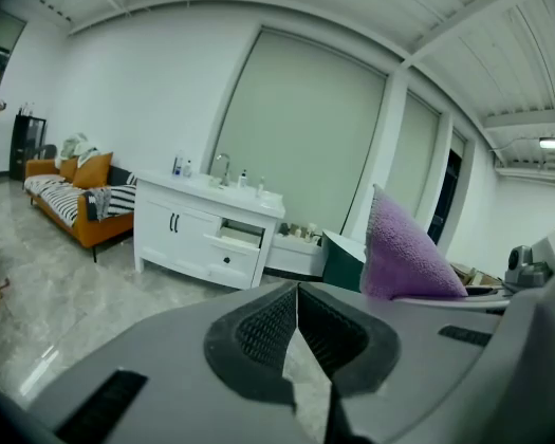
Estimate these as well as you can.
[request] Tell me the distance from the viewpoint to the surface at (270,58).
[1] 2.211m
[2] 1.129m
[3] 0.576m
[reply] [2] 1.129m
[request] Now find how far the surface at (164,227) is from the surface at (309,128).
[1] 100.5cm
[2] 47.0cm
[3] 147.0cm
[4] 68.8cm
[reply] [3] 147.0cm
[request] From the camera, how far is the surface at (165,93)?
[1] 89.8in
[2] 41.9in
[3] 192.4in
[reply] [2] 41.9in
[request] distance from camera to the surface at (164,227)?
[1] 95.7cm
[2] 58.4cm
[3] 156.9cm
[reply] [1] 95.7cm
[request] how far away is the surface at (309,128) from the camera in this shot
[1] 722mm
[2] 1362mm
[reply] [2] 1362mm
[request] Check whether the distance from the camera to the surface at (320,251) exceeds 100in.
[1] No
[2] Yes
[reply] [1] No
